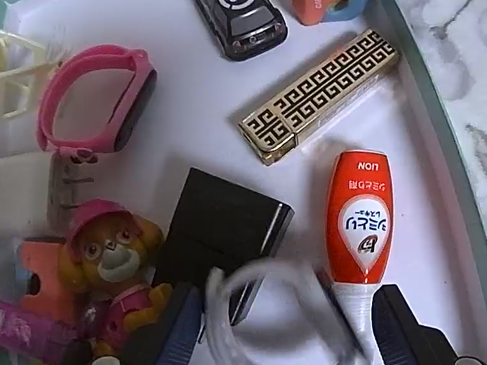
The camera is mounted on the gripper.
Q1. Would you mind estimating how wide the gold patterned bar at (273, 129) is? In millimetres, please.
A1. The gold patterned bar at (273, 129) has a width of 22 mm.

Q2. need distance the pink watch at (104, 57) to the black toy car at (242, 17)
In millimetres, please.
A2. The actual distance between the pink watch at (104, 57) and the black toy car at (242, 17) is close to 72 mm.

